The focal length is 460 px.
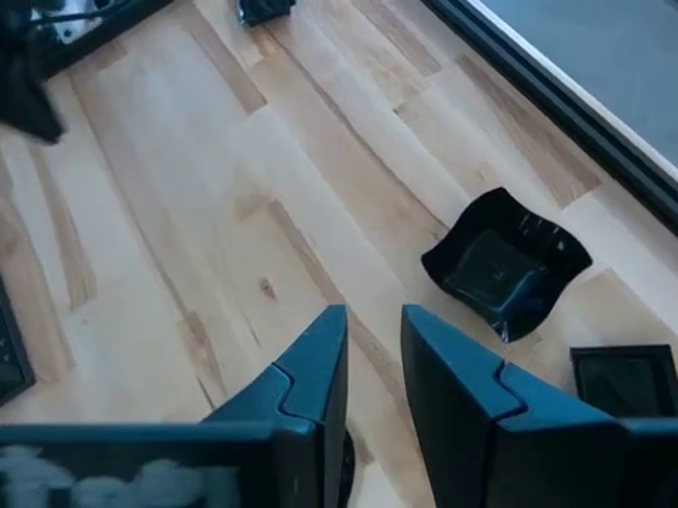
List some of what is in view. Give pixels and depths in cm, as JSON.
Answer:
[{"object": "square dish", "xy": [626, 378], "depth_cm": 30.1}, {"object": "wavy-edged dish", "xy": [507, 271], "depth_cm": 34.3}]

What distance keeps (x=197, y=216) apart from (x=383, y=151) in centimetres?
17.8

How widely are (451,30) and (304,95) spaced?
154mm

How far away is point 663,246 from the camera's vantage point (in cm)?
33.4

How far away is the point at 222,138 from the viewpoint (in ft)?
1.46

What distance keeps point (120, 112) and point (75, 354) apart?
9.92 inches

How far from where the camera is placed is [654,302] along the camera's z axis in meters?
0.32

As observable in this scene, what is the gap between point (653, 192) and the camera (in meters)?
0.33

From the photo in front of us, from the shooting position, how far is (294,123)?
1.426 ft

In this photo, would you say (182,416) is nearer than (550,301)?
No

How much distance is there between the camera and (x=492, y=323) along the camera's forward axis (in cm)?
31.9

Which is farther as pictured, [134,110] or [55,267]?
[134,110]

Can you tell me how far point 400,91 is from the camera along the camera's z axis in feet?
1.40

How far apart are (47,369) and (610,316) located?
45.2 centimetres

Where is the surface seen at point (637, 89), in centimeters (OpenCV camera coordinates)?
(84.7, -46.7, 128.6)

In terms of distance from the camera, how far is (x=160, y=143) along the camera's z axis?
0.46m

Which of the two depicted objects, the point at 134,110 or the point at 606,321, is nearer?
the point at 606,321

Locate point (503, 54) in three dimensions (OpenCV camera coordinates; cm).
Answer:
(14.5, -17.6, 40.2)
